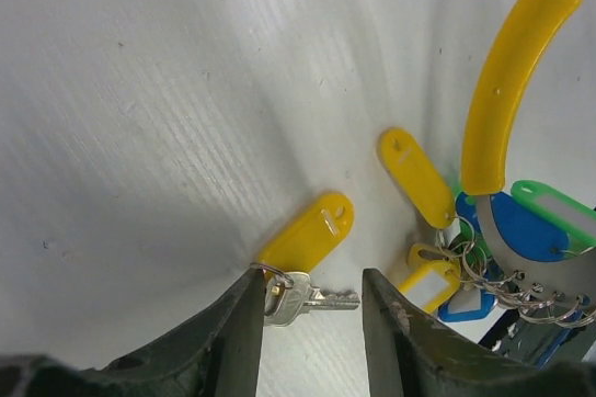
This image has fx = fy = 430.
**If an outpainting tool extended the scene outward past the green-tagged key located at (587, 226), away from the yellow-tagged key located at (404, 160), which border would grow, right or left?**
right

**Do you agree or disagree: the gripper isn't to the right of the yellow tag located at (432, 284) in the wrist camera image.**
agree

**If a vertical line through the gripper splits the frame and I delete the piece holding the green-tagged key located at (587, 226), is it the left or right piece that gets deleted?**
right

